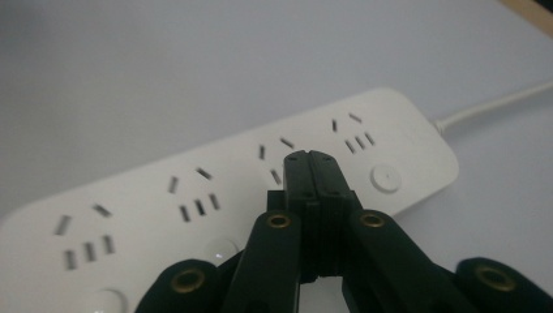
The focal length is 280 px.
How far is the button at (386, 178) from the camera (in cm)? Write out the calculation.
True span ~ 1.5 cm
Endpoints: (371, 178), (401, 178)
Apparent span = 401 - 371 = 30 px
Distance from the camera = focal length * true span / apparent span = 280 * 1.5 / 30 = 14.0 cm
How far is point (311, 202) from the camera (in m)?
0.074
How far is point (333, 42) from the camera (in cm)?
23.3
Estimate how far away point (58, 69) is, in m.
0.184
